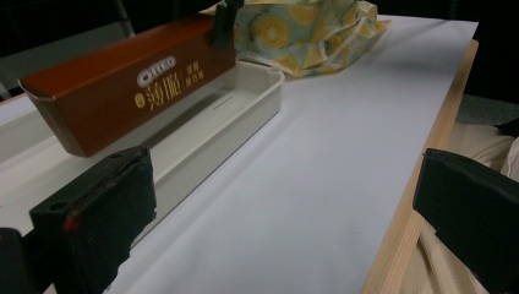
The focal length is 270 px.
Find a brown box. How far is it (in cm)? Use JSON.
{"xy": [96, 94], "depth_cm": 19.1}
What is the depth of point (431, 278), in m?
0.19
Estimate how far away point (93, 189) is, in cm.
6.1
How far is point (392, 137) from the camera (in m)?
0.26
